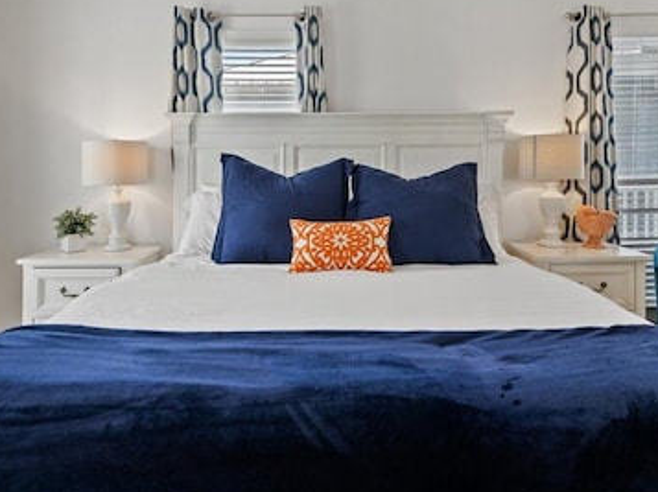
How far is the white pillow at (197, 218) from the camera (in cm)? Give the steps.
Opposite edges: (208, 186), (191, 257)
Real size ≈ 37.0 cm
Size in pixels = sqrt((208 - 191)^2 + (257 - 186)^2) = 73 px
Focal length ≈ 550 px
Distance from the camera = focal length * real size / size in pixels = 550 * 37.0 / 73 = 278.8 cm
